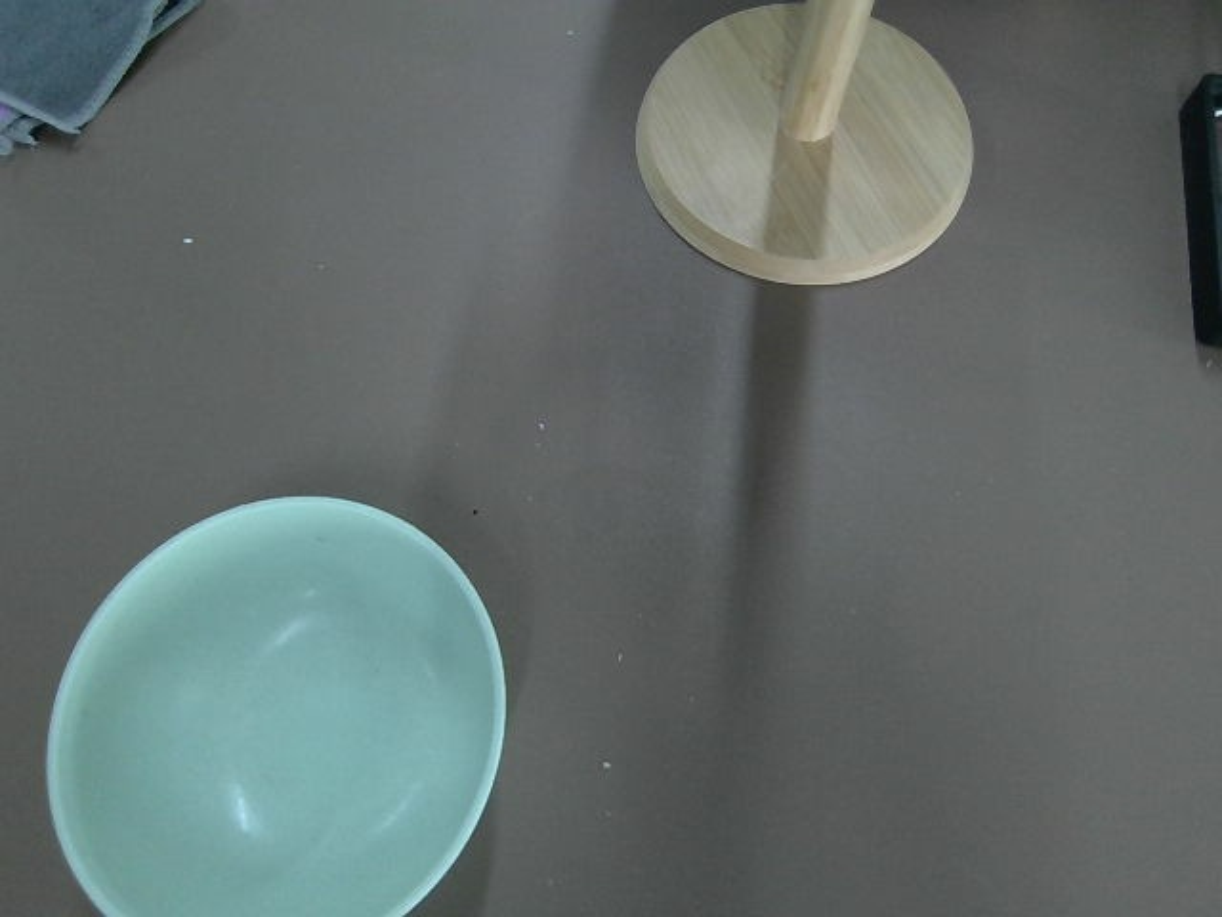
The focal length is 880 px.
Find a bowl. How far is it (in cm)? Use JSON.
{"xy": [277, 721], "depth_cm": 30.9}
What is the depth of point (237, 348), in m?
0.369
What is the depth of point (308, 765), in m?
0.305
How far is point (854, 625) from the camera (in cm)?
32.5
